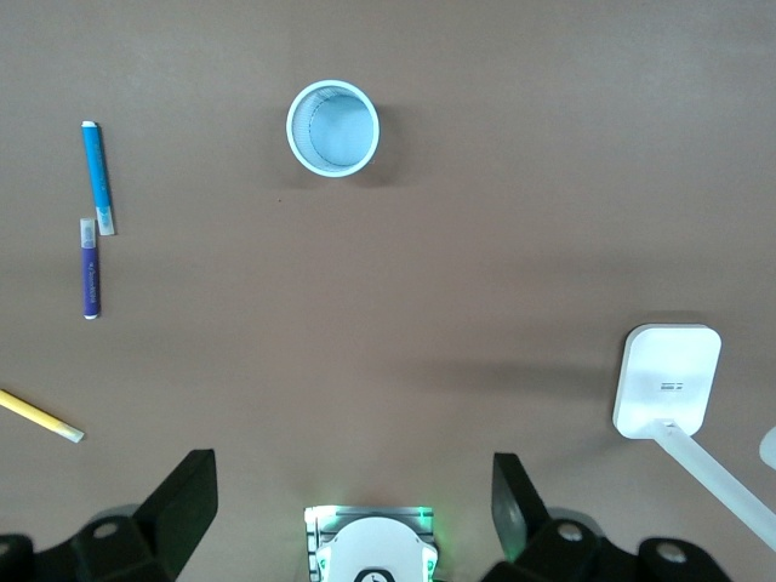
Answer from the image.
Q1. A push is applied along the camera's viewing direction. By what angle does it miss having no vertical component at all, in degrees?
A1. About 72°.

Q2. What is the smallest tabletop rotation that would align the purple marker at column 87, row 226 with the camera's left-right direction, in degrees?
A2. About 82°.

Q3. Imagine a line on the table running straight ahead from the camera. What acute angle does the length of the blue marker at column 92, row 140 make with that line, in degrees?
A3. About 1°.

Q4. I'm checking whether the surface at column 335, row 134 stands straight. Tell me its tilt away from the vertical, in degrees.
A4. About 89°.

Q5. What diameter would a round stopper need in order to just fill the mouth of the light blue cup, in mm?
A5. About 81 mm.

